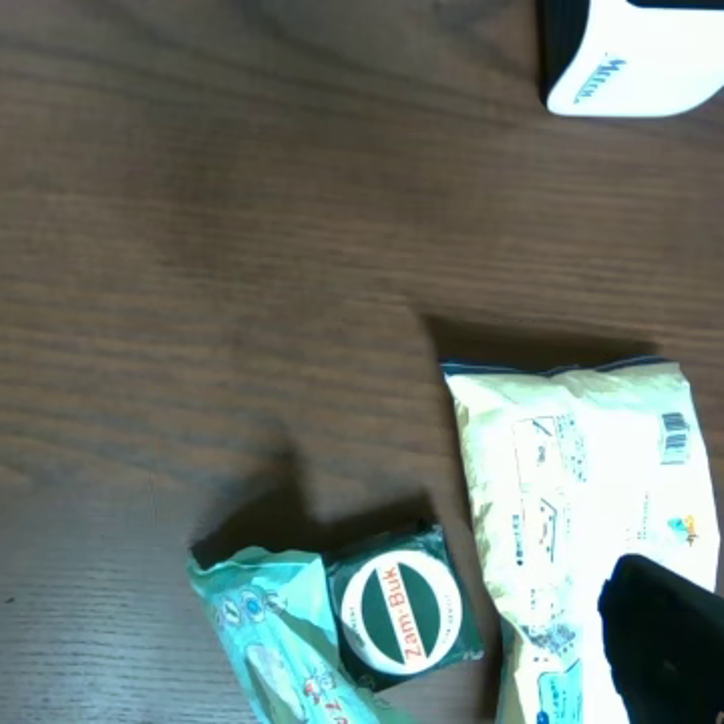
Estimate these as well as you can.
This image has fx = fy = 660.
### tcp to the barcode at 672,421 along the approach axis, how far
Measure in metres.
0.182

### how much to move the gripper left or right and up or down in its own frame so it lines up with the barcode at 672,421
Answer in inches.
right by 7.0 / down by 3.2

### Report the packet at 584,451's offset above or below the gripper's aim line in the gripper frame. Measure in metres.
down by 0.083

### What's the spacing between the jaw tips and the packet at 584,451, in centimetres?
22.2

